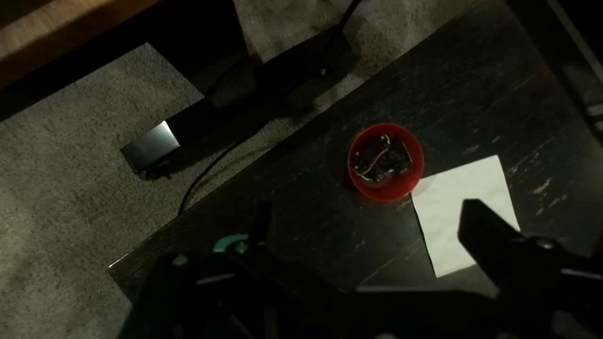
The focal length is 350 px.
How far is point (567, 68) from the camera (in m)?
0.973
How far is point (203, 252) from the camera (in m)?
0.563
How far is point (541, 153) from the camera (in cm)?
59.8
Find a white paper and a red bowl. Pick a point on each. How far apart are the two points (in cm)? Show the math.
White paper: at (472, 181), depth ≈ 58.7 cm
Red bowl: at (386, 191), depth ≈ 55.3 cm
Offset in the image plane ≈ 15.4 cm
Depth offset = 58.7 − 55.3 = 3.4 cm
Straight-line distance = √(offset in the image plane² + depth offset²) = √(15.4² + 3.4²) = 15.8 cm
